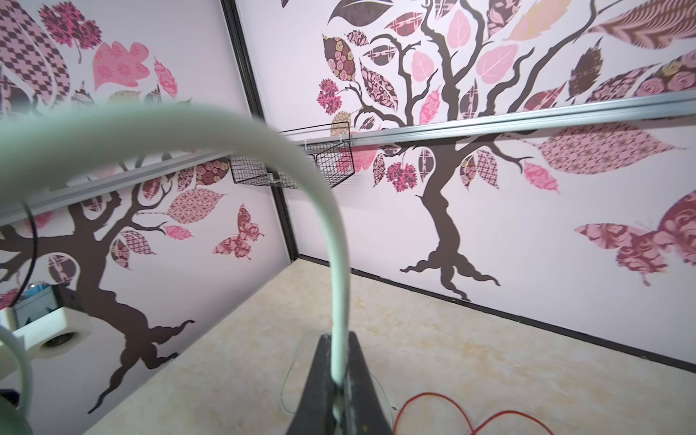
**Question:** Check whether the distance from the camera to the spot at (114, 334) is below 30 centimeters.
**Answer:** No

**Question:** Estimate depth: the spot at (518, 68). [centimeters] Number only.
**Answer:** 43.9

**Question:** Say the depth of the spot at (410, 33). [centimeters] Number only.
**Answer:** 51.3

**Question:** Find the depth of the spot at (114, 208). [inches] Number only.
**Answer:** 22.8

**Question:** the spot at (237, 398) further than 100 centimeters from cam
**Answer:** No

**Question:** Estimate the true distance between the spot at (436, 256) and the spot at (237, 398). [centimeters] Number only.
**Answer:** 56.7

